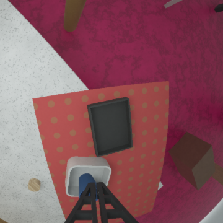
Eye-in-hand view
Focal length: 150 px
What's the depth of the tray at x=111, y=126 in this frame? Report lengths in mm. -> 455 mm.
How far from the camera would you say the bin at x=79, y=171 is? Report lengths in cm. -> 46.1 cm.
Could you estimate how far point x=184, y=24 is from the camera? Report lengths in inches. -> 46.0 in.
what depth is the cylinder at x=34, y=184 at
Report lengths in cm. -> 39.7 cm.
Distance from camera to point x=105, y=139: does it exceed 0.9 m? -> No.
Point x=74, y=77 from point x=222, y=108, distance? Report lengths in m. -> 2.083 m.
